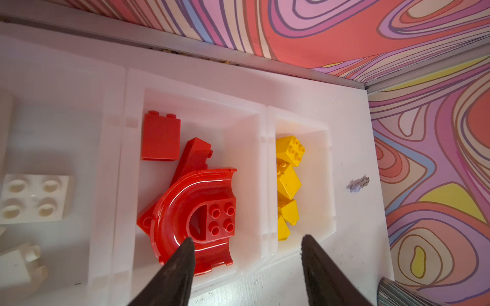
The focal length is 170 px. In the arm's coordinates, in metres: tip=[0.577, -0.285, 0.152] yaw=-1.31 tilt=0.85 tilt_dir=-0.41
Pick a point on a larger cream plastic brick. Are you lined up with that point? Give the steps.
Larger cream plastic brick: pixel (50, 190)
Where the gripper would land if lowered straight down: (192, 218)
Offset right in the image ~ -0.102 m
Offset up in the image ~ 0.027 m
Image right, in the arm's axes = (cos(yaw), sin(yaw)) = (cos(-1.31), sin(-1.31)) = (0.258, -0.966)
Image up, in the arm's axes = (-sin(yaw), cos(yaw)) = (0.966, 0.258)
Move = offset right * image right + offset up * image up = -0.102 * (0.258, -0.966) + 0.027 * (0.966, 0.258) = (0.000, 0.105) m
New position = tip + move = (0.577, -0.285) + (0.000, 0.105) = (0.577, -0.180) m
Length of the move = sqrt(0.000**2 + 0.105**2) = 0.105 m
Lined up (within 0.02 m)? 0.105 >= 0.02, so no
